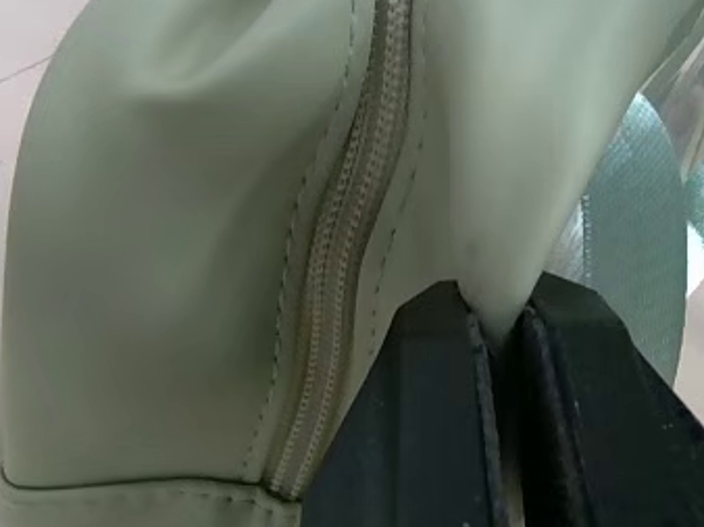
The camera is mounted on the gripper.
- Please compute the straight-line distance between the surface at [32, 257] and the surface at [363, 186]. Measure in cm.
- 4.4 centimeters
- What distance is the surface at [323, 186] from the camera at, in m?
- The camera is 0.109 meters from the surface at [323, 186].
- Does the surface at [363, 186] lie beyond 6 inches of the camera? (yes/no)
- No
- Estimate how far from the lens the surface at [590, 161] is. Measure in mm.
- I'd say 91 millimeters.
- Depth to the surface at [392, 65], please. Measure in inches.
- Roughly 4.0 inches from the viewpoint.
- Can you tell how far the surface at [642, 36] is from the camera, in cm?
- 10.2 centimeters or so.
